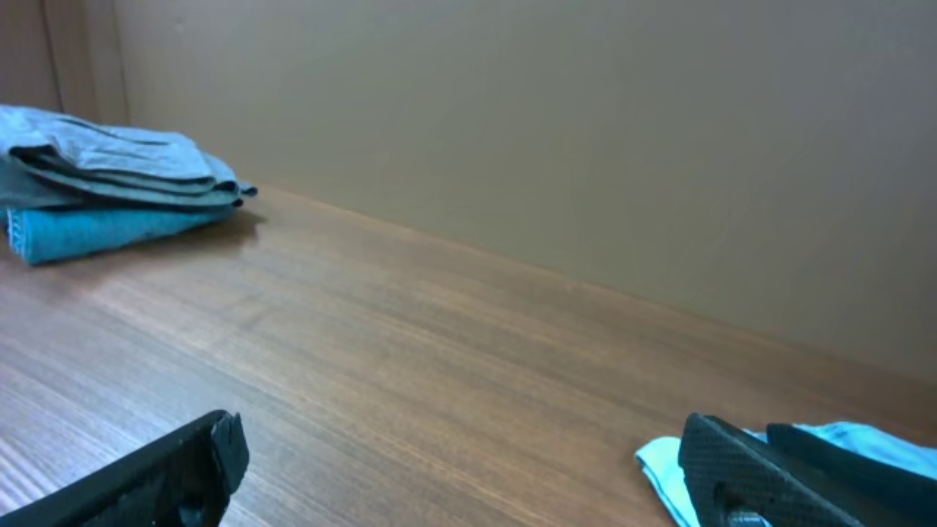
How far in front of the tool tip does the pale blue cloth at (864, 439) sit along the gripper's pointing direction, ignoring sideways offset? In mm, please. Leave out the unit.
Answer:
217
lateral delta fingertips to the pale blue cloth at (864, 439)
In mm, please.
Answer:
323 right
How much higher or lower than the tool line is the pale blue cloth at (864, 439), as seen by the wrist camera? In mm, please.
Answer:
218 down
